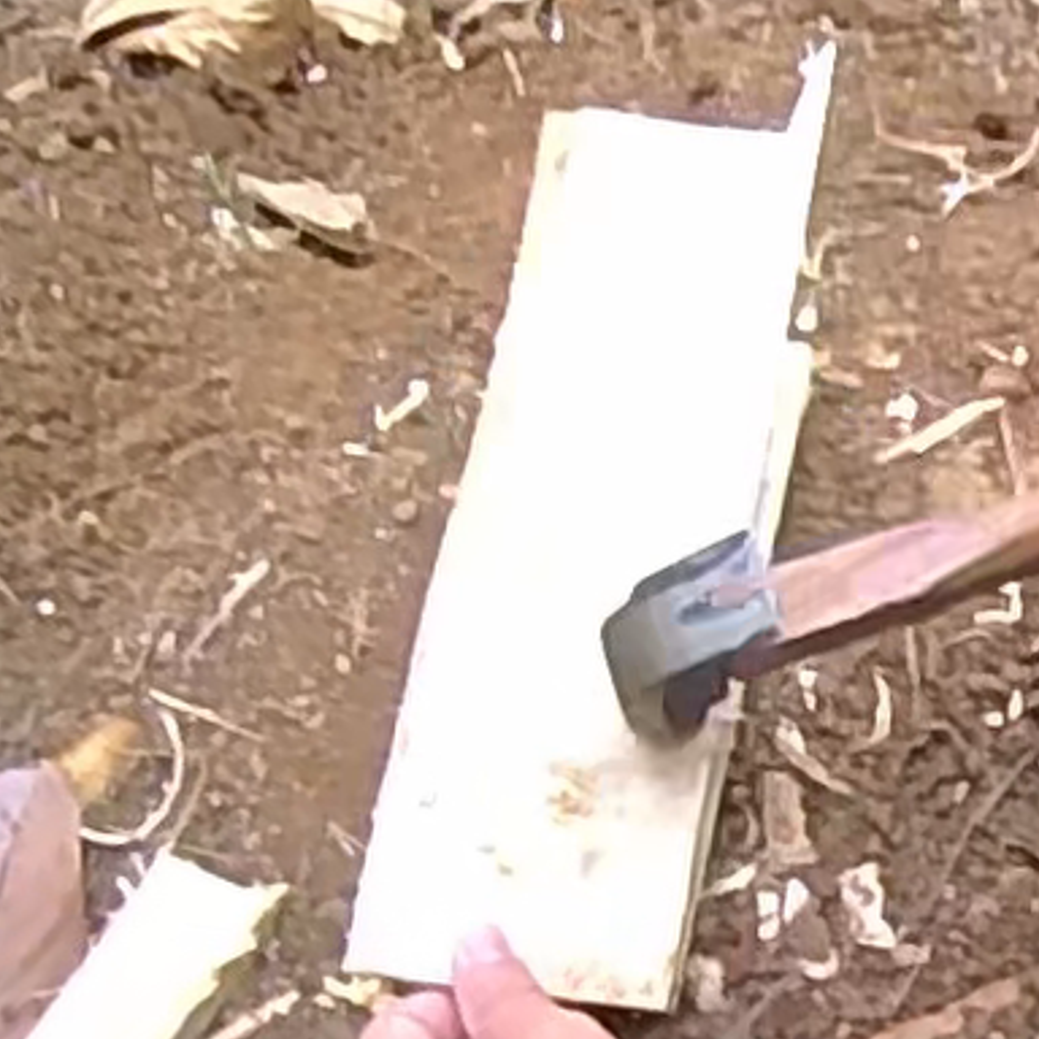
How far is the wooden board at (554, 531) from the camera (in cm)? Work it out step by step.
Endpoints: (823, 42), (615, 1009)
Actual size ≈ 28.8 cm
Apparent size = √((823 − 615)² + (1009 − 42)²) = 989 px
Focal length ≈ 1790 px
Depth = focal length × actual size ÷ apparent size = 1790 × 28.8 ÷ 989 = 52.1 cm
